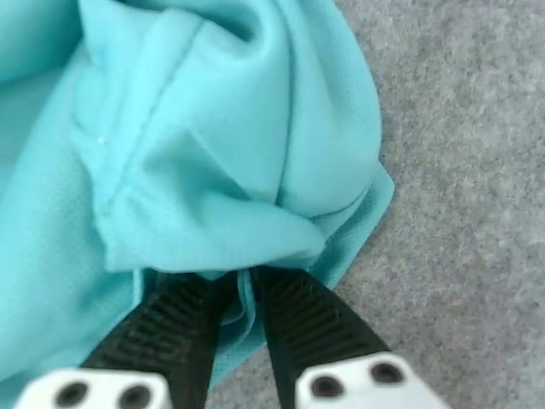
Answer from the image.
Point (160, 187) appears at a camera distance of 0.092 metres.
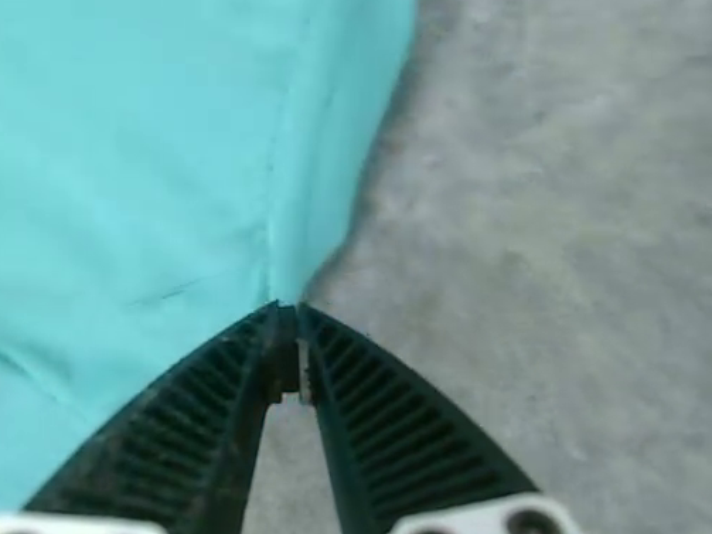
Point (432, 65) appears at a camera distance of 0.137 metres.
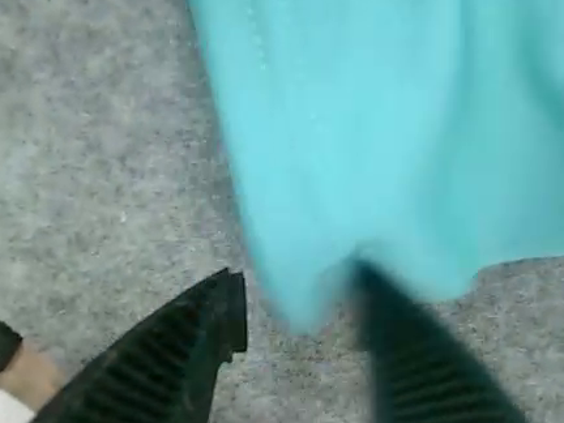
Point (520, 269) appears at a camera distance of 0.166 metres.
